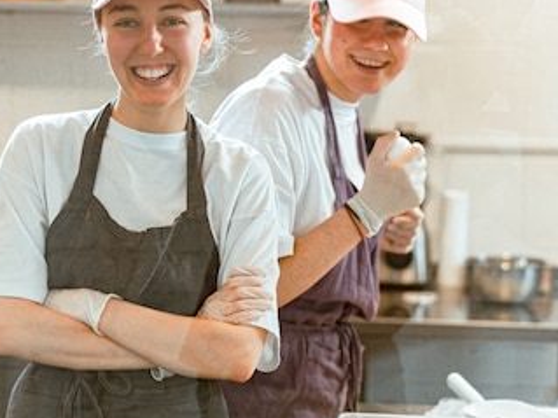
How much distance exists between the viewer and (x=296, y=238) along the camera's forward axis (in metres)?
1.87

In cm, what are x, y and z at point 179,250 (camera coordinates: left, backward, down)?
(13, -180, 6)

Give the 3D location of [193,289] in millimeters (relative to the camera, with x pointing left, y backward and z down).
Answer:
(115, -1799, 108)

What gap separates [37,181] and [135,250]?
160 mm

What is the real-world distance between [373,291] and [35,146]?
560mm

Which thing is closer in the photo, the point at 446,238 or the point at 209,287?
the point at 209,287

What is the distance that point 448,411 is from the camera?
7.02 ft

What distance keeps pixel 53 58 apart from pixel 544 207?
102 cm

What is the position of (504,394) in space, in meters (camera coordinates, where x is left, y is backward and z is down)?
(-0.40, -2.32, 0.33)

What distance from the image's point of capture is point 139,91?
5.88ft

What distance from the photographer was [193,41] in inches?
70.1

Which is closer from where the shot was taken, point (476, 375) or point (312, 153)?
point (312, 153)

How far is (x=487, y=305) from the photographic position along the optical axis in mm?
2525

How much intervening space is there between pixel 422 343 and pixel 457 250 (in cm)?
22

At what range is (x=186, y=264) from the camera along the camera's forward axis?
1802 mm

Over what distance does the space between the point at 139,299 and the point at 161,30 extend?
1.18 feet

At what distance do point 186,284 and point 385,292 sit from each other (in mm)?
691

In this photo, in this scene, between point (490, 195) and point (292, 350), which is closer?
point (292, 350)

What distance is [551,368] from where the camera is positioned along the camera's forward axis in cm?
237

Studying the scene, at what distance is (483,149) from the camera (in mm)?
2465

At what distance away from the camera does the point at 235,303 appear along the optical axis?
1805 mm
